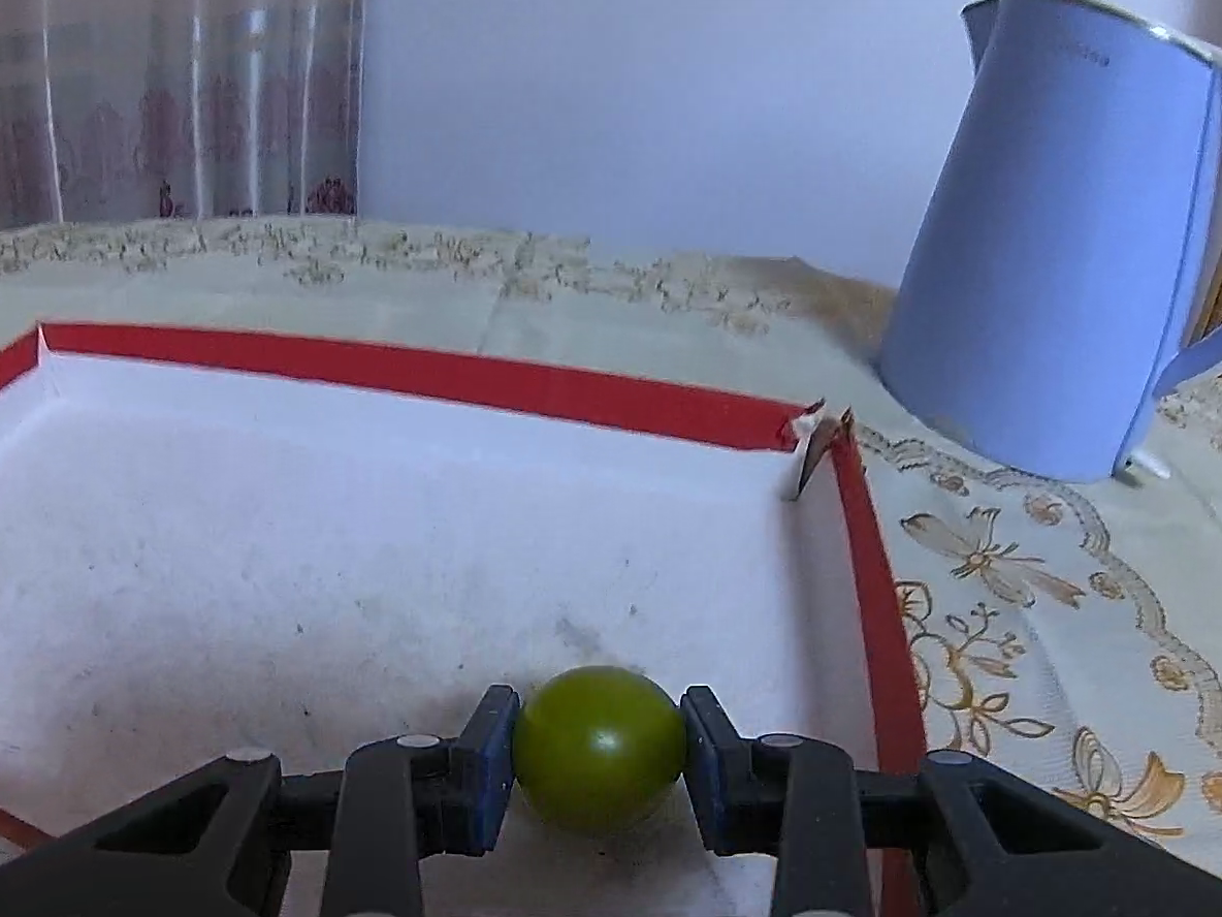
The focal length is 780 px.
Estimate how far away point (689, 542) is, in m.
0.233
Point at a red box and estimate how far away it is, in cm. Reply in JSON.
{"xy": [441, 370], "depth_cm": 24.8}
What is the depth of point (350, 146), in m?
1.090
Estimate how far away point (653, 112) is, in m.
0.894
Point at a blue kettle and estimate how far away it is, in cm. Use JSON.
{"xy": [1091, 277], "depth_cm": 27.6}
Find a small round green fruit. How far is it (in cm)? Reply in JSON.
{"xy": [596, 732], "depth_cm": 12.0}
